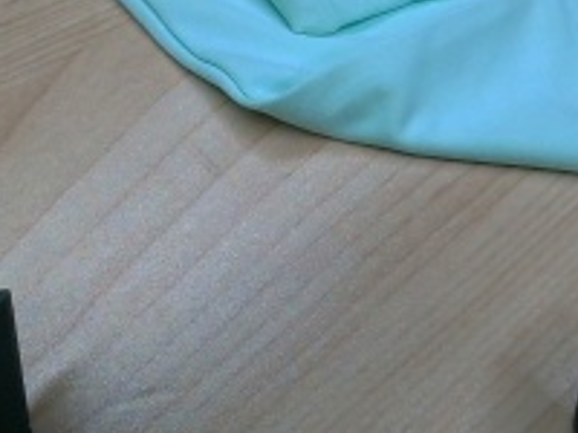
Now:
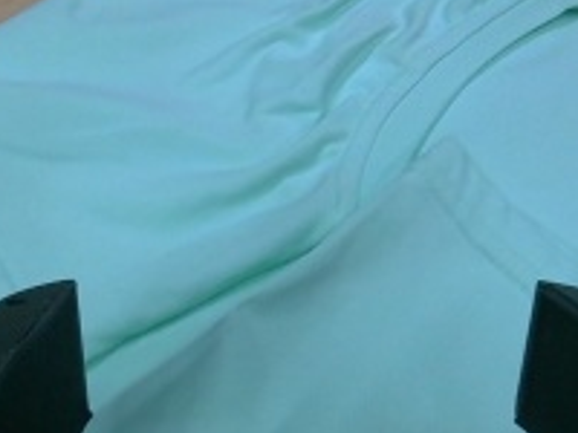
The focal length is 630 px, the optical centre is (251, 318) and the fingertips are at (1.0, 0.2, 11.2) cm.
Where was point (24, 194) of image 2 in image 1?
out of view
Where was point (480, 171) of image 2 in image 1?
out of view
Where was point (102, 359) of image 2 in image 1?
[385, 20]
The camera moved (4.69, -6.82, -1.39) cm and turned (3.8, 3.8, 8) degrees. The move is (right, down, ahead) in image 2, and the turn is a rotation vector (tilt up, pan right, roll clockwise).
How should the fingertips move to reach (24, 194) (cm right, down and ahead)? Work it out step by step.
Same point in image 1: out of view, so can't triangulate
Depth ~ 17.8 cm
Right of the camera = (x - centre x) * depth / focal length = (24 - 251) * 17.8 / 630 = -6.4 cm
Down from the camera = (y - centre y) * depth / focal length = (194 - 318) * 17.8 / 630 = -3.5 cm
From the fingertips = (right, down, depth) - fingertips = (-6.4, -3.5, 17.8) - (1.0, 0.2, 11.2) = (-7.4, -3.7, 6.6) cm
Between the fingers? no
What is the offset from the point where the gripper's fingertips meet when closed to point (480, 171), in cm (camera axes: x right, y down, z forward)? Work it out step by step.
Same point in image 1: out of view, so can't triangulate
Depth ~ 18.3 cm
Right of the camera = (x - centre x) * depth / focal length = (480 - 251) * 18.3 / 630 = 6.7 cm
Down from the camera = (y - centre y) * depth / focal length = (171 - 318) * 18.3 / 630 = -4.3 cm
From the fingertips = (right, down, depth) - fingertips = (6.7, -4.3, 18.3) - (1.0, 0.2, 11.2) = (5.7, -4.5, 7.1) cm
Between the fingers? no
